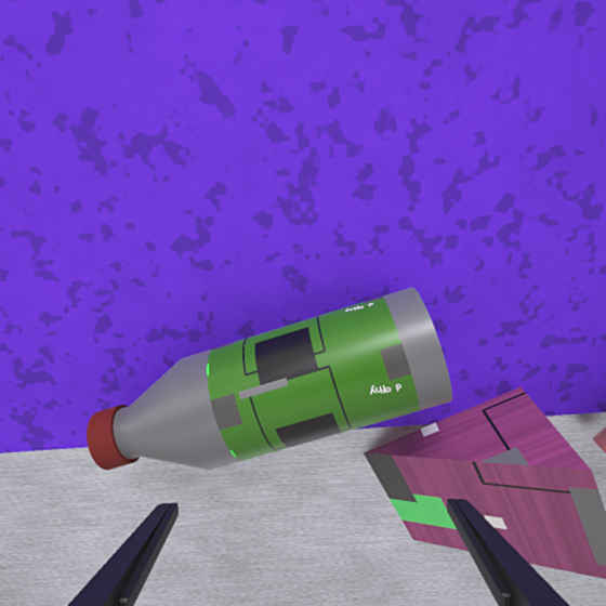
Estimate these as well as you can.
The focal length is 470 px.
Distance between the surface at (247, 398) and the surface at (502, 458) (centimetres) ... 13.3
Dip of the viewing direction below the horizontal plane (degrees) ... 68
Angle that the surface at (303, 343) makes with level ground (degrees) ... 65
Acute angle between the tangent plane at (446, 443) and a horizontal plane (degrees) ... 90
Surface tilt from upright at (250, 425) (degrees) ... 84
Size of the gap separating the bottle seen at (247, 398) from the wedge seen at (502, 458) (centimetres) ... 4.0
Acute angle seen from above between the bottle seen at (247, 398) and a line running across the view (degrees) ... 18
